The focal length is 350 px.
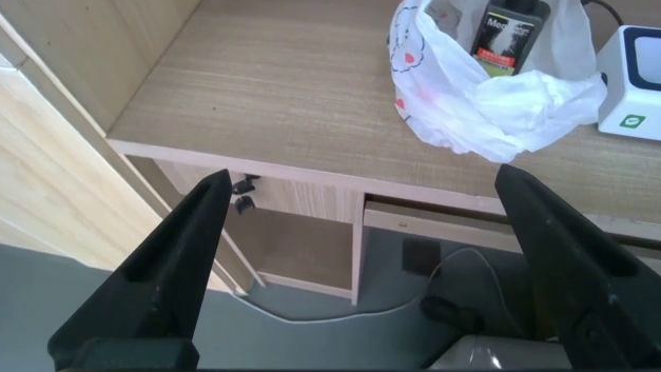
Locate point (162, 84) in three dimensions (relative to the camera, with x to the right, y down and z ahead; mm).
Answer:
(-226, -136, 465)

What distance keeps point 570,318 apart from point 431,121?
0.983 feet

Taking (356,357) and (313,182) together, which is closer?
(313,182)

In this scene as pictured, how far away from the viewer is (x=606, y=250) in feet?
0.289

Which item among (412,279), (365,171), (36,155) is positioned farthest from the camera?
(412,279)

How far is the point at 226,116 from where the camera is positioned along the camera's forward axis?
0.430 m

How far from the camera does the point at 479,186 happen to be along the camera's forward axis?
368 millimetres

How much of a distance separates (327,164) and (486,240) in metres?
0.264

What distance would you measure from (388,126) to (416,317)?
730 mm

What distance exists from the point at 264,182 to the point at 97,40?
249 millimetres

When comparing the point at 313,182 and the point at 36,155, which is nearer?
the point at 313,182

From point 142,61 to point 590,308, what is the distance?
1.757ft

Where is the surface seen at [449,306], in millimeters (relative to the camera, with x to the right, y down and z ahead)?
(338, 342, 971)

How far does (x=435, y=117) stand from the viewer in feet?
1.165

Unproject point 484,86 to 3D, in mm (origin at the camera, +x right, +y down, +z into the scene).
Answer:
(118, -76, 267)

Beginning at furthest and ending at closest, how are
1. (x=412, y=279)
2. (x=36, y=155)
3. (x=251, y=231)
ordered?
(x=412, y=279) > (x=251, y=231) > (x=36, y=155)

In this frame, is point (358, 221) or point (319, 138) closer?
point (319, 138)

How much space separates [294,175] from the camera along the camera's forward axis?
15.56 inches

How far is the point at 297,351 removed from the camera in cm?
93.0

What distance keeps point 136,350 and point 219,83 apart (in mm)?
446

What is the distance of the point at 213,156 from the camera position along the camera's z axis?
0.398 meters

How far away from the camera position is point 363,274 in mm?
1040

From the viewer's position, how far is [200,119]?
428 millimetres
